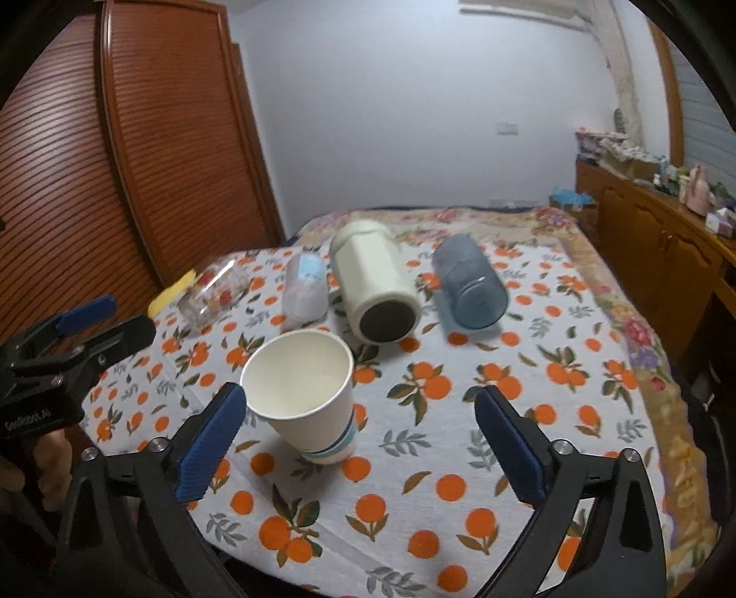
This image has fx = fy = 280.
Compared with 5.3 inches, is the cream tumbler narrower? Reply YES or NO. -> YES.
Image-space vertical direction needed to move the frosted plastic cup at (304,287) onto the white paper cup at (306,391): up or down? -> Down.
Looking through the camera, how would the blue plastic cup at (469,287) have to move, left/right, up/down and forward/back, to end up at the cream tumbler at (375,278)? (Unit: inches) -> Left by 3.5 inches, then up by 0.3 inches, then forward by 0.1 inches.
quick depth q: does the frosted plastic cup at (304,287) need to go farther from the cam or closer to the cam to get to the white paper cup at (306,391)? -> Closer.
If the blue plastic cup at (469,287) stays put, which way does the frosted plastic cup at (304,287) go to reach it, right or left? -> Right.
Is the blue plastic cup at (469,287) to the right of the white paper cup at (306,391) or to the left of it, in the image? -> Right.
